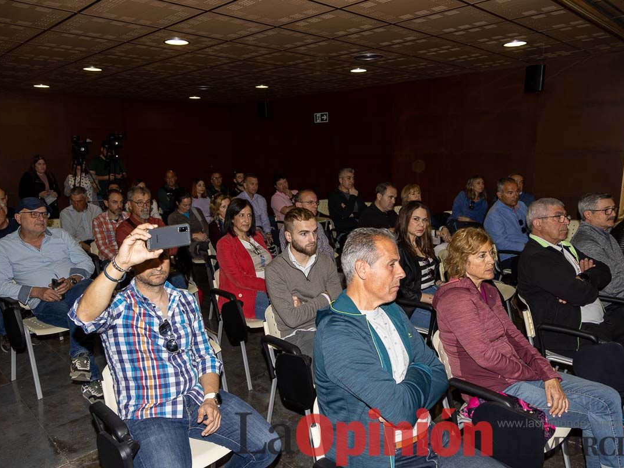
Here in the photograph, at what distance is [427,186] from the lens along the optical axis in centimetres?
849

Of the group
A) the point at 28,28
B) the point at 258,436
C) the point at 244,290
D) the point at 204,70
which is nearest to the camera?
the point at 258,436

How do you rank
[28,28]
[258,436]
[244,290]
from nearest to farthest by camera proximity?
[258,436], [244,290], [28,28]

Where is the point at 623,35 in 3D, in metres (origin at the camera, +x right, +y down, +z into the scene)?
(3.48, -2.21, 5.11)

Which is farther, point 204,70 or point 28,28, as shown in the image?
point 204,70

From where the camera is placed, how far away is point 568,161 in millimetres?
6750

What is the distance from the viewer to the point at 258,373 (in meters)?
3.61

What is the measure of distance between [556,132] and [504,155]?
82 centimetres

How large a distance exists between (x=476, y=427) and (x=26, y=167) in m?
9.48

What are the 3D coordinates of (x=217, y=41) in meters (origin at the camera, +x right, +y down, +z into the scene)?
(-1.04, -2.12, 4.89)

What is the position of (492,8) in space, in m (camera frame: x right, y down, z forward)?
(1.58, -1.98, 3.97)

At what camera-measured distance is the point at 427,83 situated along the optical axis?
8.16m

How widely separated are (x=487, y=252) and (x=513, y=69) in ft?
19.3

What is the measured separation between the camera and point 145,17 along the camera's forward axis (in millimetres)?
3955

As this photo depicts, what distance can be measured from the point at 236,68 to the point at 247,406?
5567 millimetres

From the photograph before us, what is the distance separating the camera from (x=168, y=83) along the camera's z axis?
7.76 m

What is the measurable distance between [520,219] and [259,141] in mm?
7525

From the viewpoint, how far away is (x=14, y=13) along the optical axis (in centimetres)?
370

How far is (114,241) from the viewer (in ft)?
15.6

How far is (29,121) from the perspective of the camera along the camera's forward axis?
856 centimetres

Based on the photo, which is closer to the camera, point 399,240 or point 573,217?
point 399,240

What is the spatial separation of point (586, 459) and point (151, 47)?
5369 millimetres

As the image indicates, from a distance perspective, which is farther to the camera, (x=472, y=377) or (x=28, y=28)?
(x=28, y=28)
